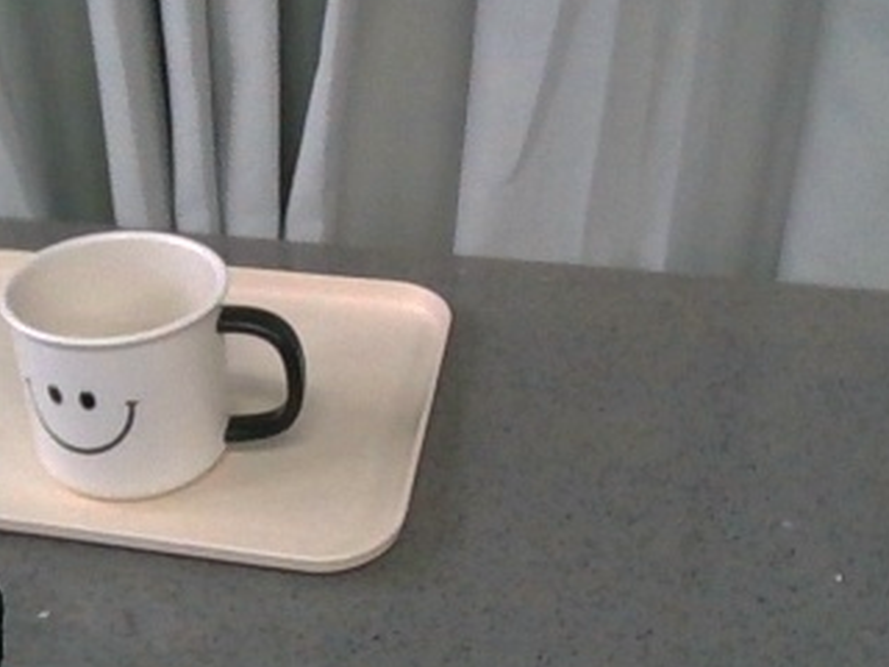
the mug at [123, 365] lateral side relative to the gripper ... left
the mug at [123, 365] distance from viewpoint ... 43 cm
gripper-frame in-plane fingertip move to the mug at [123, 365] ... left: 11 cm, down: 15 cm
